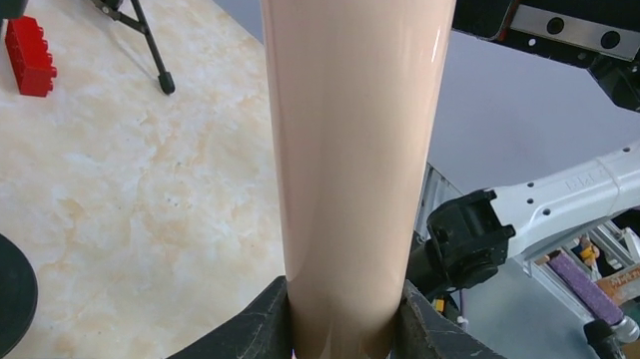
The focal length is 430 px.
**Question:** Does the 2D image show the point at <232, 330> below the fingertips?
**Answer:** Yes.

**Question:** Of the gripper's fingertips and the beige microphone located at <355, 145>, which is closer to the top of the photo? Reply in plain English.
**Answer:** The beige microphone located at <355, 145> is closer to the top edge than the gripper's fingertips.

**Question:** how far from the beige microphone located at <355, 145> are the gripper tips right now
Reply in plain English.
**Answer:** About 7.9 cm straight-line.

